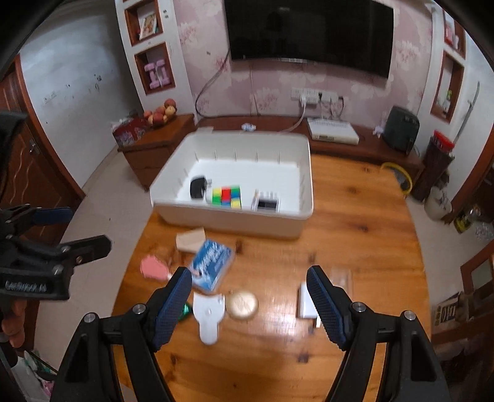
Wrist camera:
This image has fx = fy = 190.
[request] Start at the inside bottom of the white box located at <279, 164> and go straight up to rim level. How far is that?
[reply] about 8.0 cm
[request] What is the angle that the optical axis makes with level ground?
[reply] about 48°
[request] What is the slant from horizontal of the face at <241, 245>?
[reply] about 0°
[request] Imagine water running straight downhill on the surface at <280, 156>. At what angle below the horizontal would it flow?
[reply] about 83°
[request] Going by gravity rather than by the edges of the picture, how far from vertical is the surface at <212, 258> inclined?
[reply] about 90°
